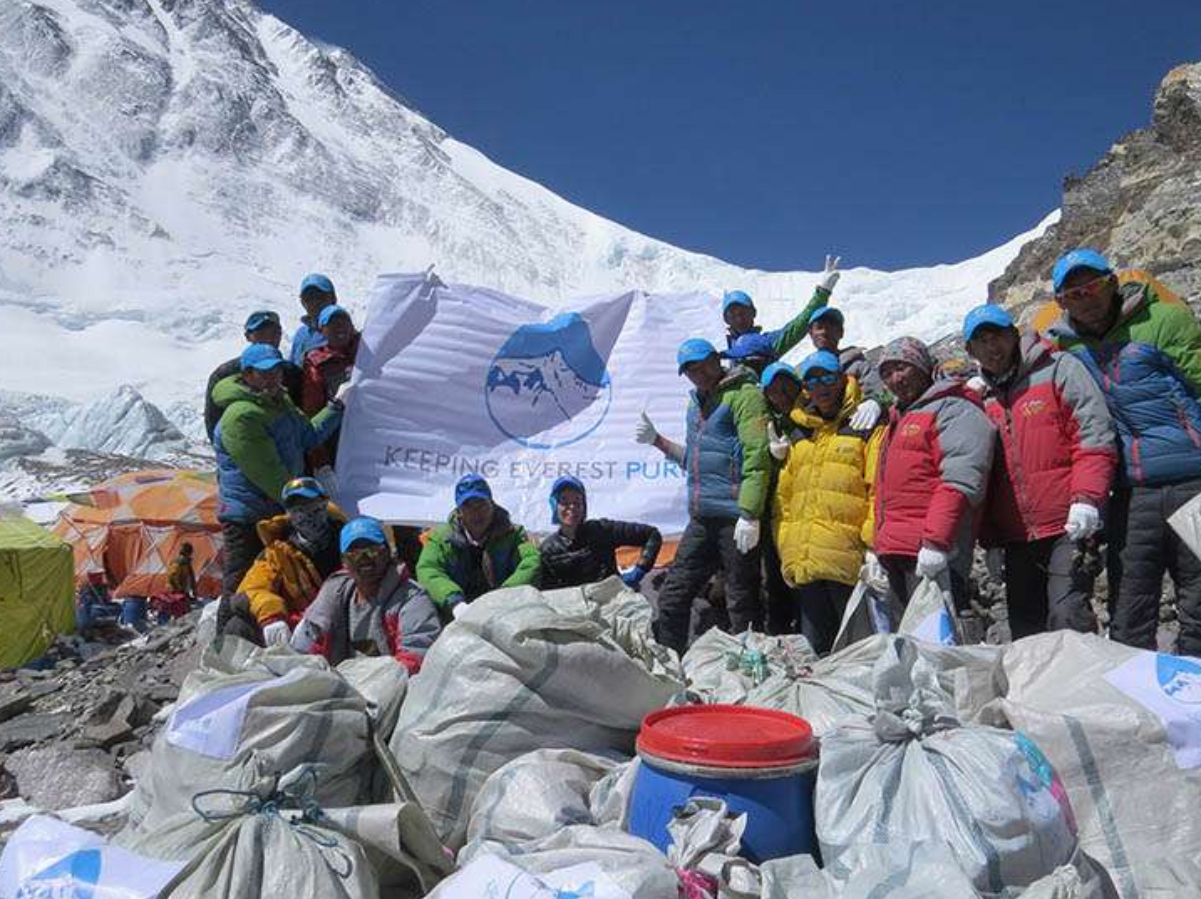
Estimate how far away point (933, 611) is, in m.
3.38
